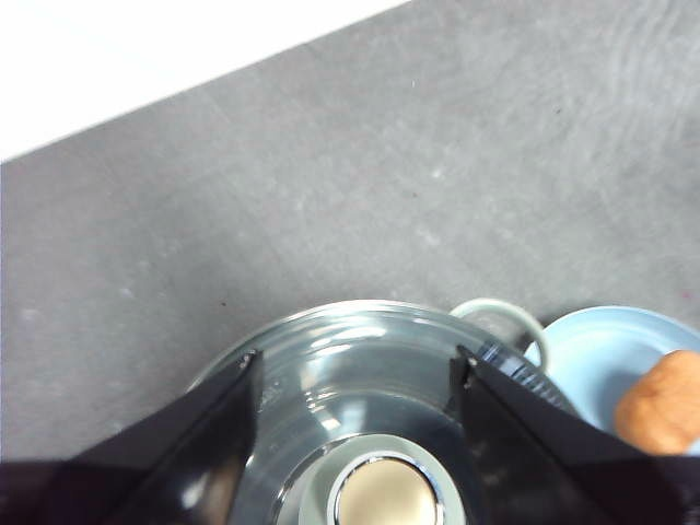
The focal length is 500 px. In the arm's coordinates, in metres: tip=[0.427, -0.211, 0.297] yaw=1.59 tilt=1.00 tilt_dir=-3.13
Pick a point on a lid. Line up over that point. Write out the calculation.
Lid: pixel (361, 350)
Where the gripper would land: (358, 458)
Error right in the image ≈ 0.002 m
Error up in the image ≈ 0.078 m
Image right, in the arm's axes = (cos(yaw), sin(yaw)) = (cos(1.59), sin(1.59)) = (-0.019, 1.000)
Image up, in the arm's axes = (-sin(yaw), cos(yaw)) = (-1.000, -0.019)
Move = error right · image right + error up · image up = 0.002 · (-0.019, 1.000) + 0.078 · (-1.000, -0.019) = (-0.078, 0.001) m
Target = tip + move = (0.427, -0.211) + (-0.078, 0.001) = (0.349, -0.210) m
Distance to move = √((-0.078)² + 0.001²) = 0.078 m
Already lined up (within 0.02 m)? 0.078 ≥ 0.02, so no
